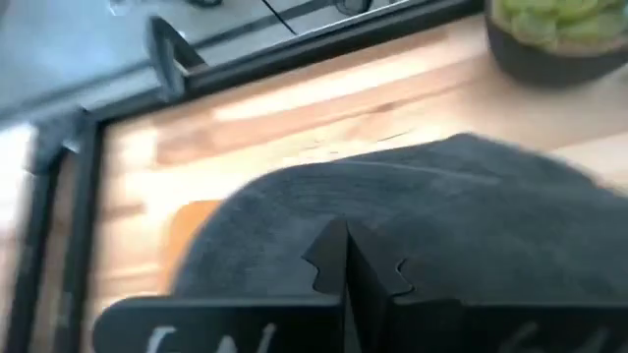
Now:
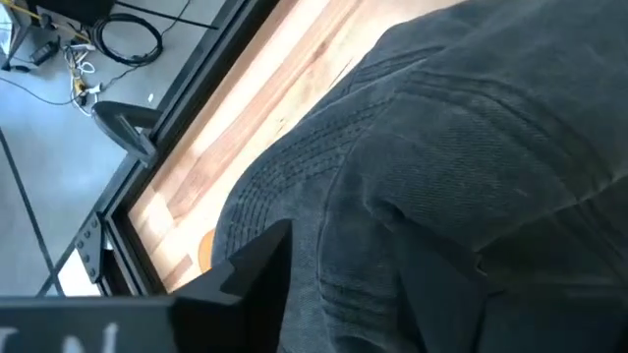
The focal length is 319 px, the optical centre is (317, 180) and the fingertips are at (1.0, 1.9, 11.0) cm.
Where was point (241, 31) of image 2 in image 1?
[328, 47]
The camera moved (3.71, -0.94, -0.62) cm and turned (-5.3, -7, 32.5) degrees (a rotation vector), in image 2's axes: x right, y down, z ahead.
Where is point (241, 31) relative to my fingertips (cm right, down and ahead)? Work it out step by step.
Match in image 1: (328, 47)
Lens distortion: small
Without the rotation = (328, 47) rotated by (5.3, 7, -32.5) degrees = (282, 18)
Disparity in x = 282 - 241 = 41 px
Pixels from centre = 282 - 317 = -35 px
Depth = (focal length * move right - pixels from centre * move ahead) / disparity = (319 * 3.71 - (-35) * (-0.62)) / 41 = (1183.49 - 21.7) / 41 = 1161.79 / 41 = 28.3 cm
Right of the camera = (x - centre x) * depth / focal length = (241 - 317) * 28.3 / 319 = -6.7 cm
Down from the camera = (y - centre y) * depth / focal length = (31 - 180) * 28.3 / 319 = -13.2 cm
Offset = (right, down, depth) - fingertips = (-6.7, -13.2, 28.3) - (1.0, 1.9, 11.0) = (-7.7, -15.1, 17.3) cm
Would the fingertips close on that exact spot? no
